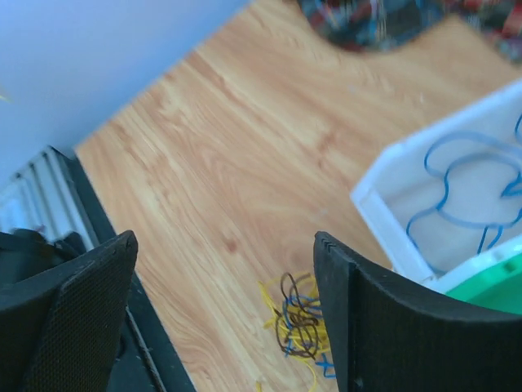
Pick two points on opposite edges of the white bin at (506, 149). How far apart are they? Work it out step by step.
Real size ≈ 12.3 cm
Edge pixels: (452, 114), (519, 252)
Size in pixels = √((519 − 452)² + (252 − 114)²) = 153 px
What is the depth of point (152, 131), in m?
0.547
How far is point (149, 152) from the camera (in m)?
0.528
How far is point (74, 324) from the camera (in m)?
0.091
